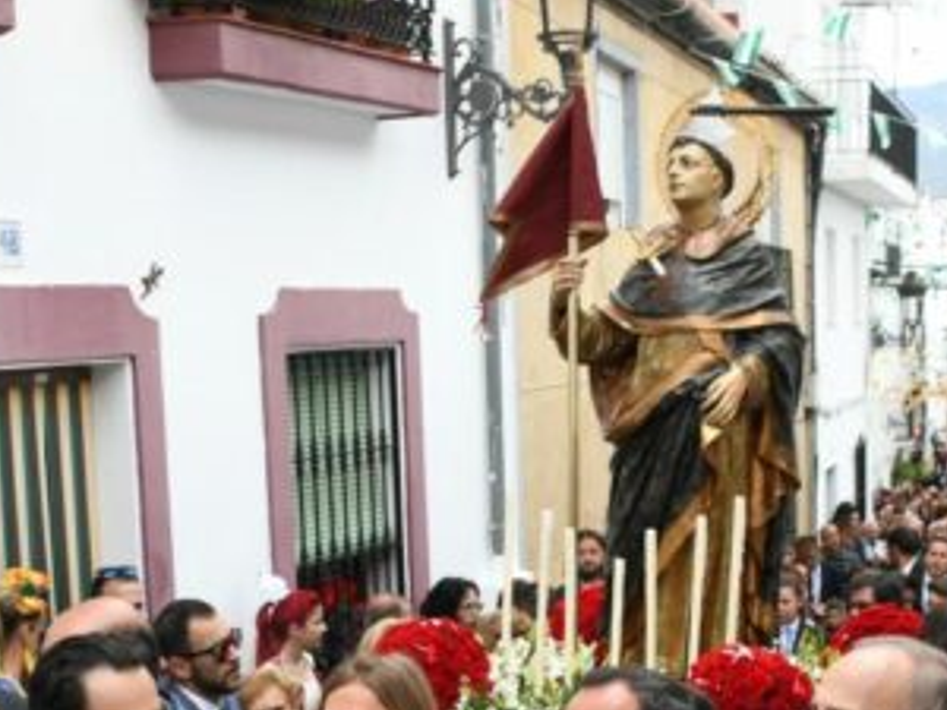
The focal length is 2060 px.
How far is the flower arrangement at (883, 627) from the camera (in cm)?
469.3
